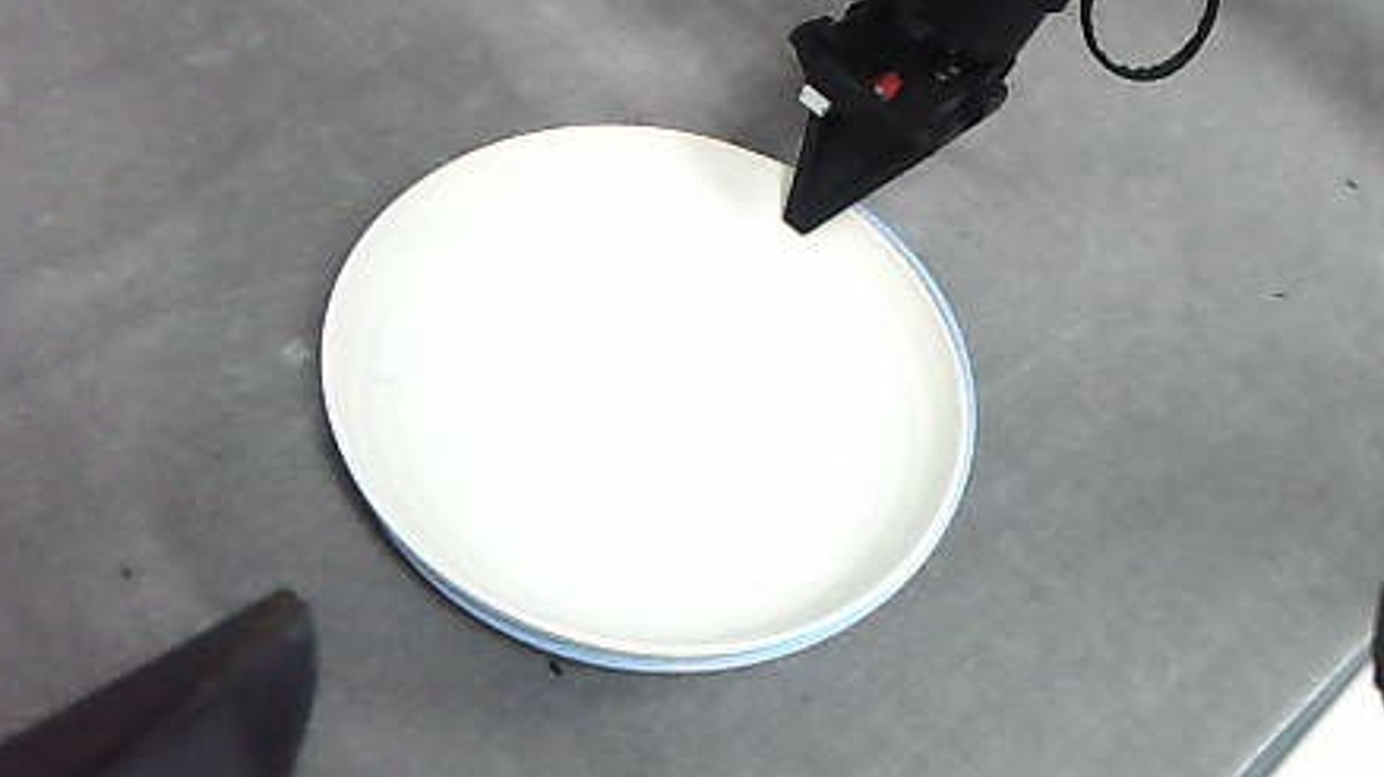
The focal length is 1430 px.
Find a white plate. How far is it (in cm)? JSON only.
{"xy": [661, 427], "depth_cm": 46.7}
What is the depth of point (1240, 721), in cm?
45.6
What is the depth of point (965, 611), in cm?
45.9
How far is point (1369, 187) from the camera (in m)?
0.619
